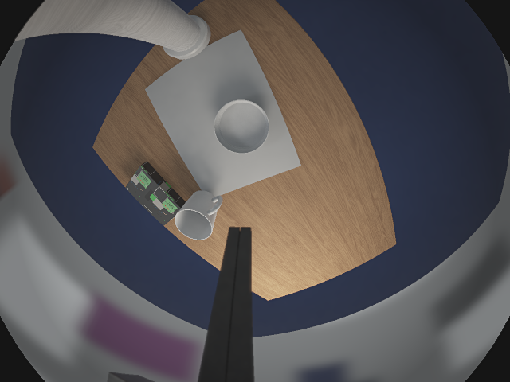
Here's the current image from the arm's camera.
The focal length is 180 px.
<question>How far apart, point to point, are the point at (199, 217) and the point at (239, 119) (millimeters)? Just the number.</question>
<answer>243</answer>
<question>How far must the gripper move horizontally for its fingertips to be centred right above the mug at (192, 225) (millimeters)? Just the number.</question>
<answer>196</answer>
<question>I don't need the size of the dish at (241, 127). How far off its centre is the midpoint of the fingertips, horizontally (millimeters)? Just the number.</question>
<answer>36</answer>
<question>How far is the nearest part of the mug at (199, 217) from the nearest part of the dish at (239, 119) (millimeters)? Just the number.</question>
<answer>96</answer>
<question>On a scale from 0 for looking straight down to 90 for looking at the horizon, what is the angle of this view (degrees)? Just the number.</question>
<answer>31</answer>
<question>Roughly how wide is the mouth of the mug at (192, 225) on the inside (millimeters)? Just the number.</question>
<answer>78</answer>
